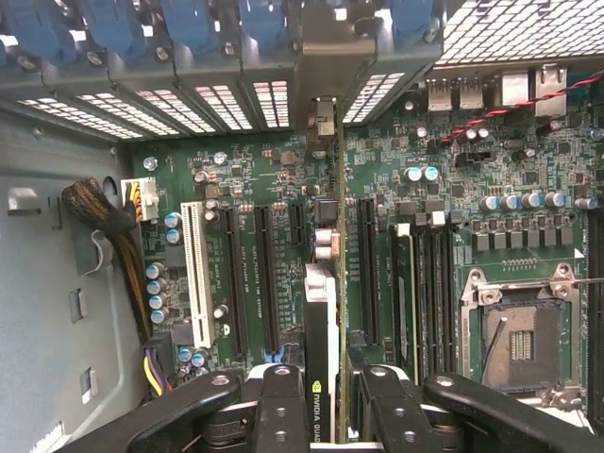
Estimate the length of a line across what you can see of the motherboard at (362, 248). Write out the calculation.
Actual size: about 27.7 cm
Edges: (143, 248), (589, 248)
Size in pixels = 589 - 143 = 446 px
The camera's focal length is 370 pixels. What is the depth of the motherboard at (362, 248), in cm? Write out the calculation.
Distance = focal length * actual size / size in pixels = 370 * 27.7 / 446 = 23.0 cm
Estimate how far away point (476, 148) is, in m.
0.223
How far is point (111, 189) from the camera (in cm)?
21.1
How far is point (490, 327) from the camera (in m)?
0.232
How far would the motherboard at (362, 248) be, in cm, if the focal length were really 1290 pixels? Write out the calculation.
Distance = focal length * actual size / size in pixels = 1290 * 27.7 / 446 = 80.1 cm
